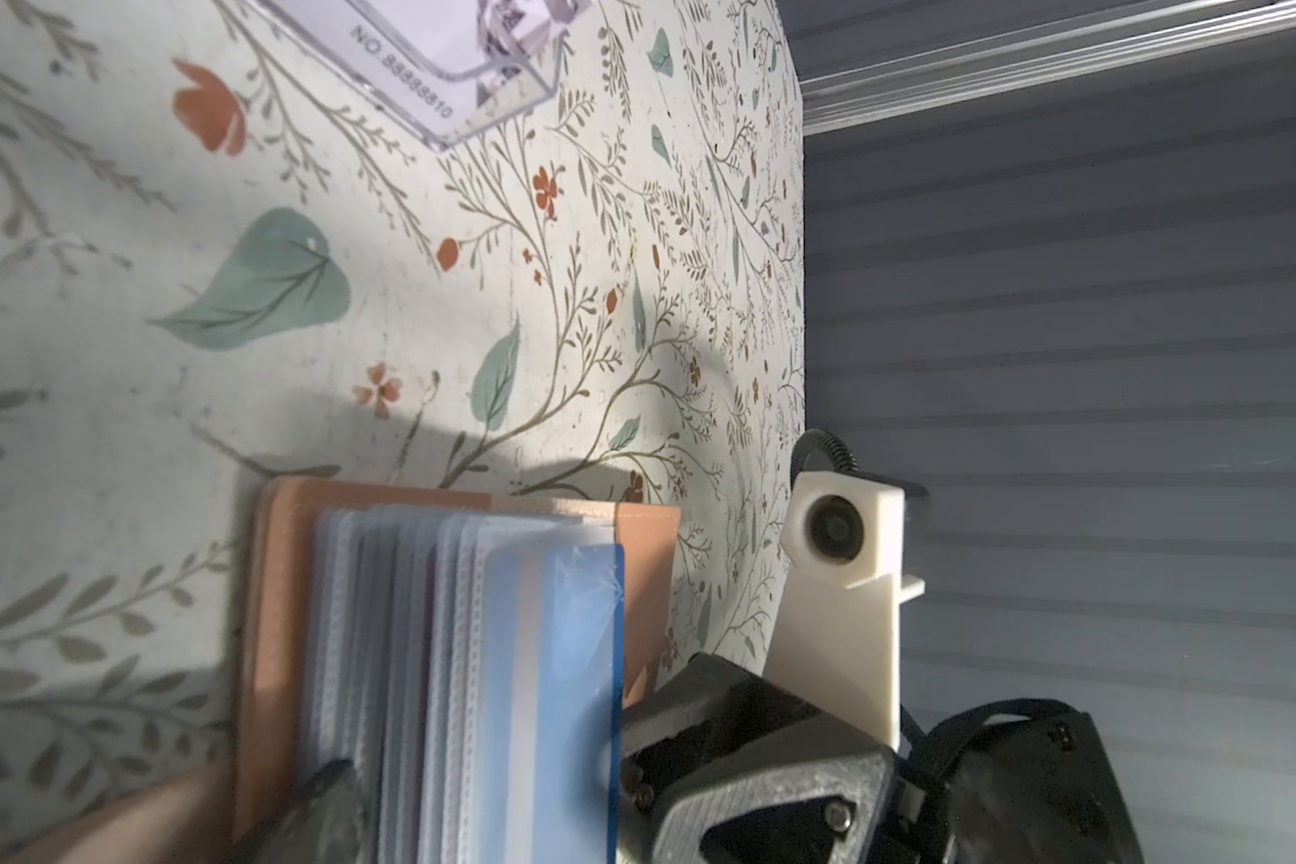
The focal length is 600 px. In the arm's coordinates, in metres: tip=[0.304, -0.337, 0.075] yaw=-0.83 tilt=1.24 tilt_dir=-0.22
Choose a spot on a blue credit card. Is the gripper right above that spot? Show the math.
Blue credit card: at (575, 655)
Where the gripper would land: (498, 769)
Offset right in the image ≈ 0.027 m
Offset up in the image ≈ 0.013 m
Image right, in the arm's axes = (cos(yaw), sin(yaw)) = (cos(-0.83), sin(-0.83)) = (0.675, -0.738)
Image up, in the arm's axes = (-sin(yaw), cos(yaw)) = (0.738, 0.675)
Move = offset right × image right + offset up × image up = 0.027 × (0.675, -0.738) + 0.013 × (0.738, 0.675) = (0.028, -0.011) m
Goal = tip + move = (0.304, -0.337) + (0.028, -0.011) = (0.332, -0.348) m
Length of the move = √(0.028² + (-0.011)²) = 0.030 m
Lined up (within 0.02 m)? 0.030 ≥ 0.02, so no
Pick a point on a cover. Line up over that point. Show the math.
Cover: at (272, 608)
Where the gripper would land: (498, 769)
Offset right in the image ≈ -0.024 m
Offset up in the image ≈ 0.027 m
Image right, in the arm's axes = (cos(yaw), sin(yaw)) = (cos(-0.83), sin(-0.83)) = (0.675, -0.738)
Image up, in the arm's axes = (-sin(yaw), cos(yaw)) = (0.738, 0.675)
Move = offset right × image right + offset up × image up = -0.024 × (0.675, -0.738) + 0.027 × (0.738, 0.675) = (0.004, 0.036) m
Goal = tip + move = (0.304, -0.337) + (0.004, 0.036) = (0.308, -0.301) m
Length of the move = √(0.004² + 0.036²) = 0.036 m
Lined up before the move (within 0.02 m)? 0.036 ≥ 0.02, so no
